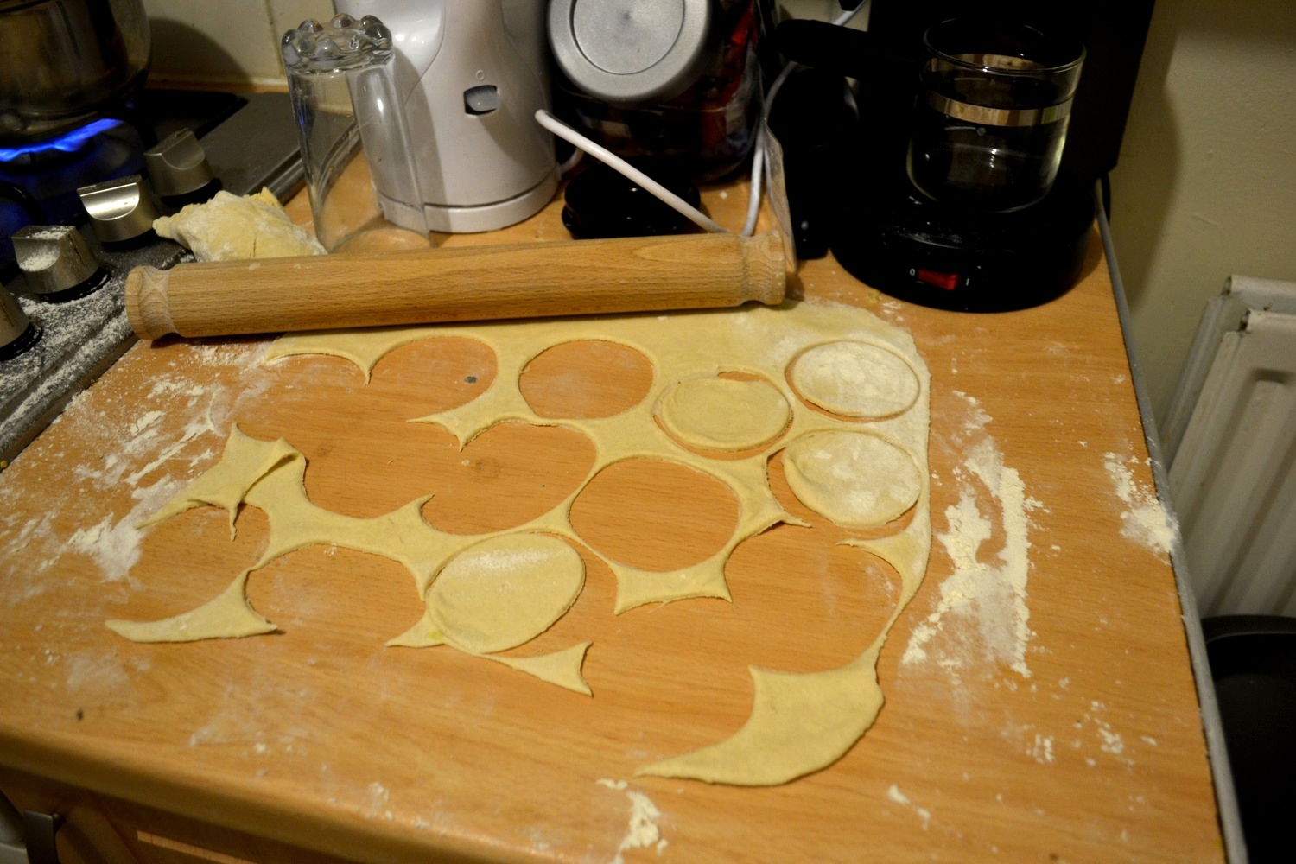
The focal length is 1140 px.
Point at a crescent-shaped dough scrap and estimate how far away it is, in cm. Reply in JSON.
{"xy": [788, 728], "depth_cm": 47.7}
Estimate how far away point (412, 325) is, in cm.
69.1
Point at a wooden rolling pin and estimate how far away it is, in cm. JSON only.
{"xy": [458, 284], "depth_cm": 66.1}
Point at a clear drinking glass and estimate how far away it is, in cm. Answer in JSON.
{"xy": [352, 136], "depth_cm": 75.6}
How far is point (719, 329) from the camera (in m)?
0.676
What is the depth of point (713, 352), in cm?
66.0
